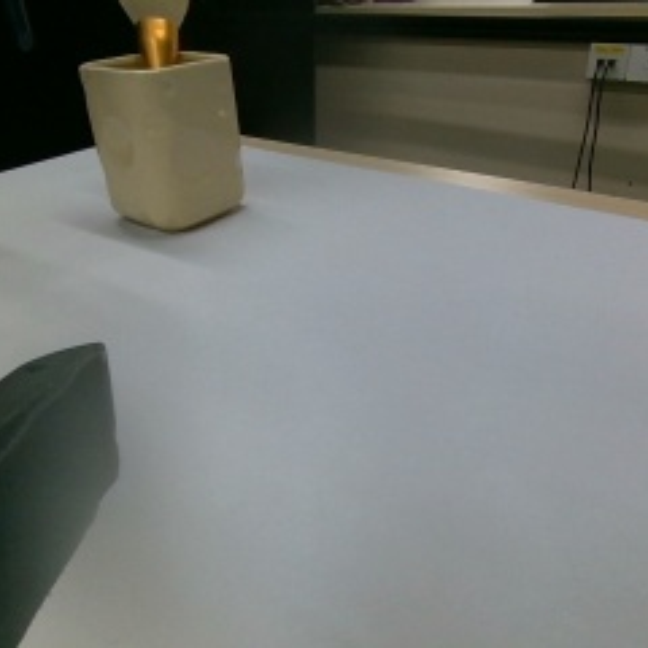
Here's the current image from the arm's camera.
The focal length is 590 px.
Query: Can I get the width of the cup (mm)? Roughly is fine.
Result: 96
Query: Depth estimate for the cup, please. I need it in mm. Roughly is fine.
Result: 377
